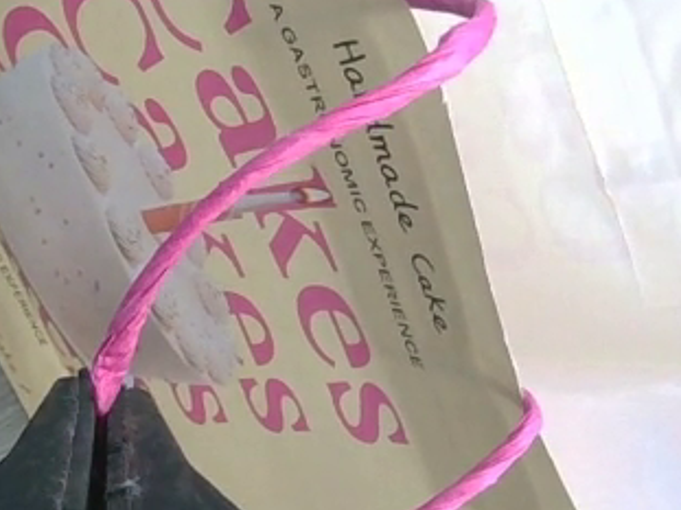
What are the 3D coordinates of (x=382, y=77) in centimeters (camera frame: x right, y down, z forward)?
(0.6, -3.1, 17.3)

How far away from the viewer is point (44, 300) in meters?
0.311

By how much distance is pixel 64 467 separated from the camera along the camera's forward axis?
9.9cm

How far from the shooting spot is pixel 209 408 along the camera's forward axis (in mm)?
268

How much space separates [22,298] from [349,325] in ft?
0.529

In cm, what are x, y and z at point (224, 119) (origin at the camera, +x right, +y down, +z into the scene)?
(-2.5, -2.9, 20.5)

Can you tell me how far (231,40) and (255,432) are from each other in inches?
4.44

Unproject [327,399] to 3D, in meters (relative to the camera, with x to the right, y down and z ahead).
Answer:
(-0.004, 0.035, 0.231)

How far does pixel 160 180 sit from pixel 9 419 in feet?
0.648

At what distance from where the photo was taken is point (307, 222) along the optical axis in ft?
0.668

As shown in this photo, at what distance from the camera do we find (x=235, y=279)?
231 mm

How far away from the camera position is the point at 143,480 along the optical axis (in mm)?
97

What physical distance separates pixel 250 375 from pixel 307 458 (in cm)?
2.6

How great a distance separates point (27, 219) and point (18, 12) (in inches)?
2.95

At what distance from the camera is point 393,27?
16.6cm

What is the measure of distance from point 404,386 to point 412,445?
0.62 inches

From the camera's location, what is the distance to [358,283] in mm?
204

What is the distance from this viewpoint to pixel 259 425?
0.836 ft
